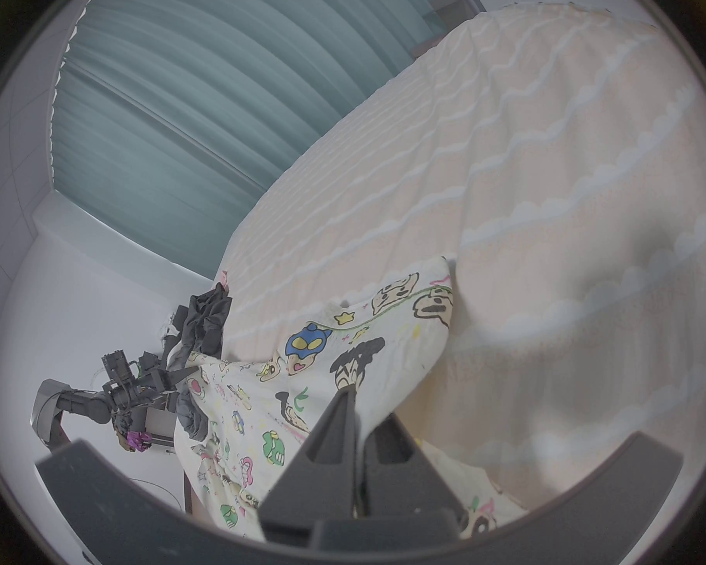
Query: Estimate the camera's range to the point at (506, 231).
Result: approx. 12.8 centimeters
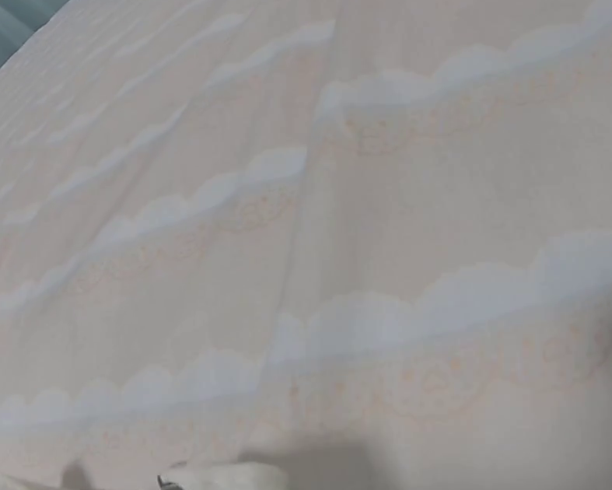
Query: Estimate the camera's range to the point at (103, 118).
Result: approx. 26.7 centimeters
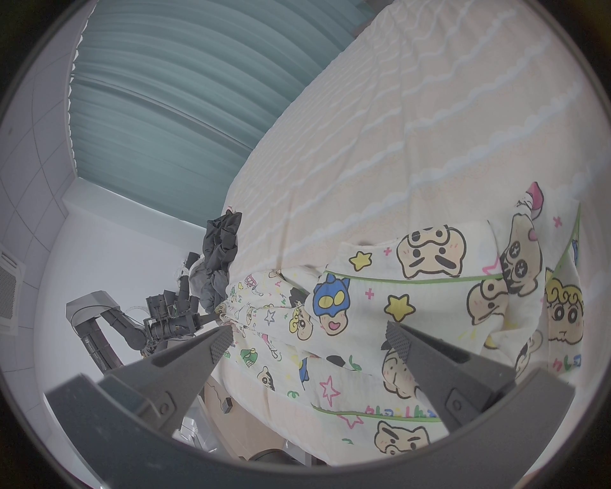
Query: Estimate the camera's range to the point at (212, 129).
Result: approx. 119.7 centimeters
